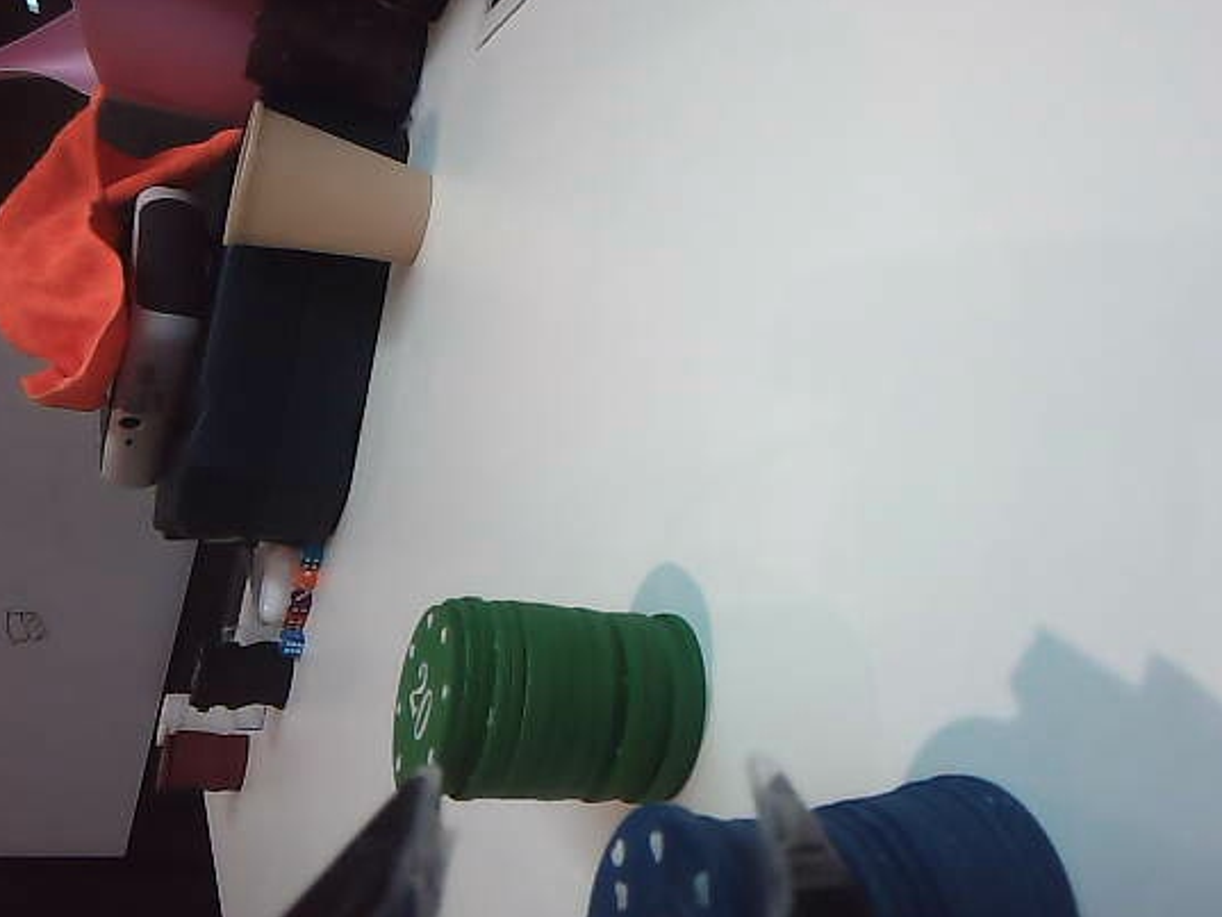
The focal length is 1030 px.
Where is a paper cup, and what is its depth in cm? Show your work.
Pixel: (331, 196)
Edges: (319, 251), (345, 141)
Span in the image = sqrt((345 - 319)**2 + (251 - 141)**2) = 113 px
Actual span ~ 5.9 cm
Depth = focal length * actual span / span in the image = 1030 * 5.9 / 113 = 53.8 cm
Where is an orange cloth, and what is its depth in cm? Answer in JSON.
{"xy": [69, 285], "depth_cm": 60.4}
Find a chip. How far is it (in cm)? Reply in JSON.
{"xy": [663, 879], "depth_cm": 11.9}
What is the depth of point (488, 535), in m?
0.36
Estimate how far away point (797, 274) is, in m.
0.22
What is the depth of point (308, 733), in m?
0.56
